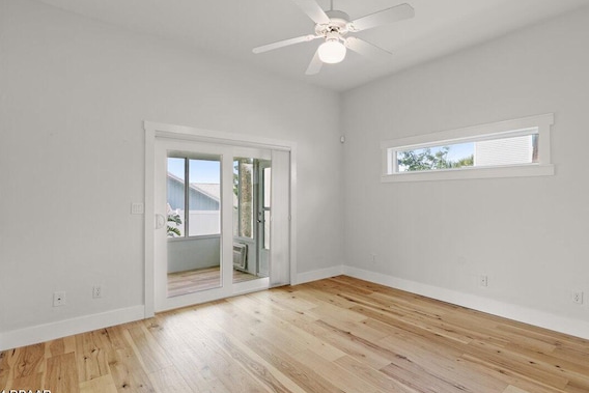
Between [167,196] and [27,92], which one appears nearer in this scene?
[27,92]

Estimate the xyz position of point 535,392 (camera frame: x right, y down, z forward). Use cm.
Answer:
(158, 129, 208)

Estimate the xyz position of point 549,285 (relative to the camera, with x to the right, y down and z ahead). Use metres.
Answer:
(2.48, 0.87, 3.07)

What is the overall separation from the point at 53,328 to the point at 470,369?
3.48 metres

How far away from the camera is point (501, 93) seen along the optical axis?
3389 mm

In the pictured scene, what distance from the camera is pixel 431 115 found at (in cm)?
402

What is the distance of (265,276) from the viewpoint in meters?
4.45

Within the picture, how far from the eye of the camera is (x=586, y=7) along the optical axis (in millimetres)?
2844

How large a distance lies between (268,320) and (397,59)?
347cm

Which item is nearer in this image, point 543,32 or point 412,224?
point 543,32

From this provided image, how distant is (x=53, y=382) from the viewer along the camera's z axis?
7.29 ft

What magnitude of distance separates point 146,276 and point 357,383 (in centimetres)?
236

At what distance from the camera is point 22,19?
2.78 metres

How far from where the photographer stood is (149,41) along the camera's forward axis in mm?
3440

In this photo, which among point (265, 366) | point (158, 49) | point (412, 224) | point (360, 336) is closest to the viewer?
point (265, 366)

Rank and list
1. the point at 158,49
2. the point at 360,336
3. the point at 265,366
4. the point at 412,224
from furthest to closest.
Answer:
the point at 412,224 > the point at 158,49 > the point at 360,336 > the point at 265,366

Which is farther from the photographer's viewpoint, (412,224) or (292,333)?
(412,224)

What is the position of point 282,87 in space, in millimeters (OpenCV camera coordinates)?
(-169, -1558, 4542)

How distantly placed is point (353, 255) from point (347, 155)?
162cm

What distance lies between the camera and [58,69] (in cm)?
294

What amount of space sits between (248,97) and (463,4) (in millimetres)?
2559

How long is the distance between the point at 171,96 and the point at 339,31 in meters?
2.07

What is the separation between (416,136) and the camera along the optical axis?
4178 millimetres
